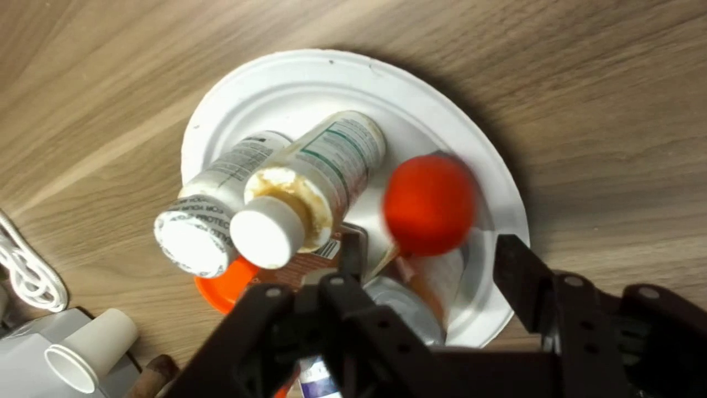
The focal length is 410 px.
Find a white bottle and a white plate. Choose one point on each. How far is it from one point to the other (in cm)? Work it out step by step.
White bottle: at (307, 184), depth ≈ 15.7 cm
White plate: at (300, 84), depth ≈ 20.2 cm
Difference across the image ≈ 5.2 cm
Depth difference = 20.2 - 15.7 = 4.5 cm
Distance = sqrt(difference across the image^2 + depth difference^2) = sqrt(5.2^2 + 4.5^2) = 6.9 cm
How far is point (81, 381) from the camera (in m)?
0.407
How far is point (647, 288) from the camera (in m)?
0.117
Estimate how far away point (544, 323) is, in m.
0.124
